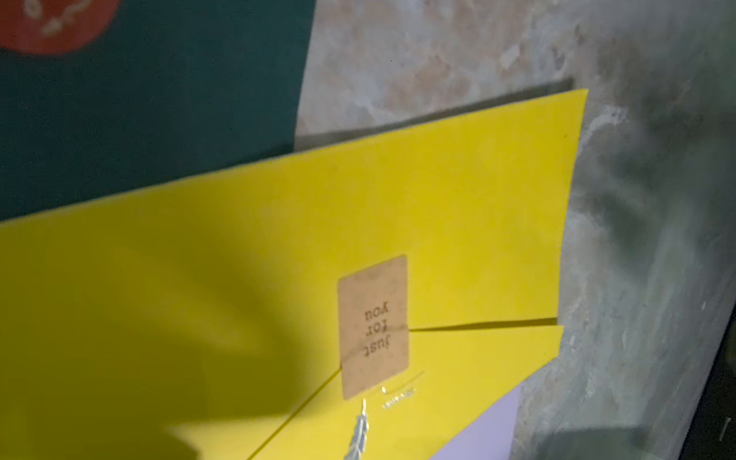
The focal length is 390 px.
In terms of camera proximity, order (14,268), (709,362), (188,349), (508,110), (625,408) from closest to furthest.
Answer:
1. (14,268)
2. (188,349)
3. (508,110)
4. (625,408)
5. (709,362)

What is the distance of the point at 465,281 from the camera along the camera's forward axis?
0.499ft

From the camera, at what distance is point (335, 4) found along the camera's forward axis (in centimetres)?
9.4

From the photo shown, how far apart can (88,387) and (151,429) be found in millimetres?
19

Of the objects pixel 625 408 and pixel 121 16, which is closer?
pixel 121 16

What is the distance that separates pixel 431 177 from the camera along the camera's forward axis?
13.1cm

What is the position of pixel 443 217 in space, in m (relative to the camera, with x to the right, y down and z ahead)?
(0.023, -0.003, 0.138)

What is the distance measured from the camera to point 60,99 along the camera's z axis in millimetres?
58

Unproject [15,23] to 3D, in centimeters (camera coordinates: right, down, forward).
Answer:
(-5.3, -3.0, 5.3)

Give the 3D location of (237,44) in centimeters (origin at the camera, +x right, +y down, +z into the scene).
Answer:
(-2.7, -3.5, 7.9)

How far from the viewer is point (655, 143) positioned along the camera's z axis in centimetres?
24.2

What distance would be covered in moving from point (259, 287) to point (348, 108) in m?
0.047

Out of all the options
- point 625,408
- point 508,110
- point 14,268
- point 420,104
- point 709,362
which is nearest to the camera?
point 14,268

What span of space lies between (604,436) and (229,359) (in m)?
0.292

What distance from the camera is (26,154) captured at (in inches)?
2.20

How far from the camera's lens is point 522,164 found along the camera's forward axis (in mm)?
160

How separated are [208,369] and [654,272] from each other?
288mm

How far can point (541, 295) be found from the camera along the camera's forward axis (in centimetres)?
19.0

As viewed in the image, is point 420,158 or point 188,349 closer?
point 188,349

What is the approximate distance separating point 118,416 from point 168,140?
0.197 ft

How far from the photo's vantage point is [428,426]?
6.09 inches

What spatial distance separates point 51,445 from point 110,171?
5.8 centimetres

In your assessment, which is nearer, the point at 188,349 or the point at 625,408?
the point at 188,349
